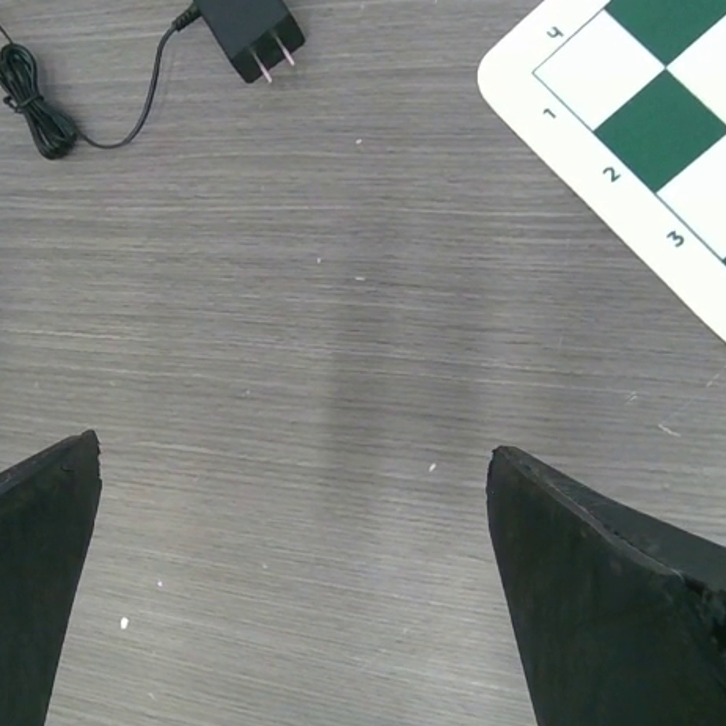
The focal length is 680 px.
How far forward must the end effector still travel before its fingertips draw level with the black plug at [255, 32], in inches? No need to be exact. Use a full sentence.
The approach depth from the fingertips to the black plug at [255, 32] is about 9 in.

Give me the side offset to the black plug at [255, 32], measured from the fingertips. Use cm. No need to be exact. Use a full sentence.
For the fingers to line up with the black plug at [255, 32], the hand should shift 2 cm to the left.

